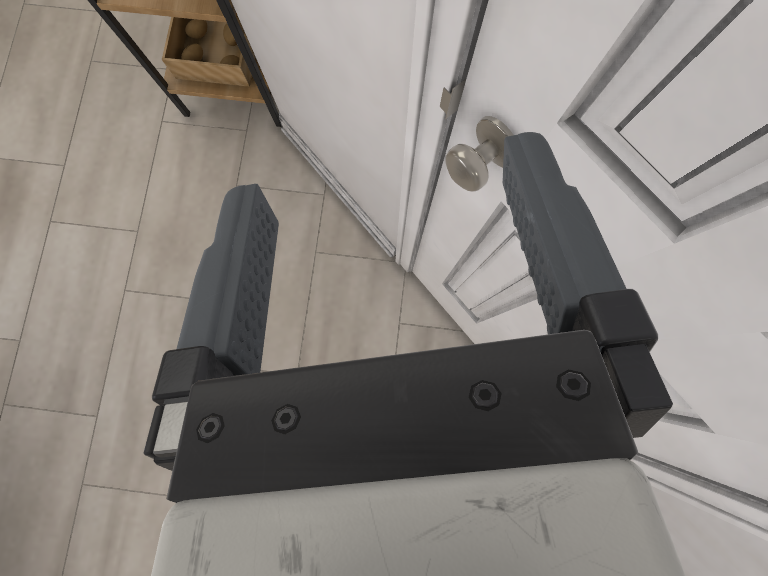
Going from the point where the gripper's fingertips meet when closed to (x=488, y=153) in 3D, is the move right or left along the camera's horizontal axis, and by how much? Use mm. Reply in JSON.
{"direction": "right", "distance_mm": 112}

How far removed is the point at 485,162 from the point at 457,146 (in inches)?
1.34

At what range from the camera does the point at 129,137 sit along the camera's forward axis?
5.017 ft

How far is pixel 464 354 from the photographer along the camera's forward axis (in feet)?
0.231

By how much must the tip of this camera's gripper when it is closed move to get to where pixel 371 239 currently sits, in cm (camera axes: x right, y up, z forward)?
(-4.2, 13.2, 133.5)

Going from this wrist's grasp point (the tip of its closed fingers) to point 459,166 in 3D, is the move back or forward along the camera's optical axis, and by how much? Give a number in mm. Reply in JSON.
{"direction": "forward", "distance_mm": 326}

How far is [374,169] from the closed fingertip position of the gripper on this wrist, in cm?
86.7

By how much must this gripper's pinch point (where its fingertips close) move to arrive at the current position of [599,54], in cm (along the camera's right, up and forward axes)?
(14.9, 13.1, 17.4)

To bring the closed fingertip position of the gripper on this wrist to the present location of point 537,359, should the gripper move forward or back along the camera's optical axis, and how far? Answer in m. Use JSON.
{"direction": "back", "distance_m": 0.059}

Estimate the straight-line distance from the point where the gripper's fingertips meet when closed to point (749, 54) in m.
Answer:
0.236

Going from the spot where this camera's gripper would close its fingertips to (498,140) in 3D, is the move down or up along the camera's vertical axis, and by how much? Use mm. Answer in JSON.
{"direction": "up", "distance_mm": 125}

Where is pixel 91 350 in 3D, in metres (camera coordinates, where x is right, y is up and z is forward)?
(-0.948, -0.203, 1.409)

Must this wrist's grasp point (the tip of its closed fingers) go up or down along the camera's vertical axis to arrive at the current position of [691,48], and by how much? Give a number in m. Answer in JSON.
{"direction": "up", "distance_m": 0.109}

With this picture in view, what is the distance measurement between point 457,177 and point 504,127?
0.221 feet

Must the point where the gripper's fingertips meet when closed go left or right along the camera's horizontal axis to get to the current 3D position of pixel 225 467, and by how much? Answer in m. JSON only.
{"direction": "left", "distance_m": 0.024}

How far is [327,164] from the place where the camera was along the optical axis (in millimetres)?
1373

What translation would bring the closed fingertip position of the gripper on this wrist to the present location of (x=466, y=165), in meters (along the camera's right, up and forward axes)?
(0.085, 0.095, 0.320)

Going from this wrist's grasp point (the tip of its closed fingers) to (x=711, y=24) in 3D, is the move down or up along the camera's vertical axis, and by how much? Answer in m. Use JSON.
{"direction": "up", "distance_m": 0.113}

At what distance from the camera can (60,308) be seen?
143.2 centimetres
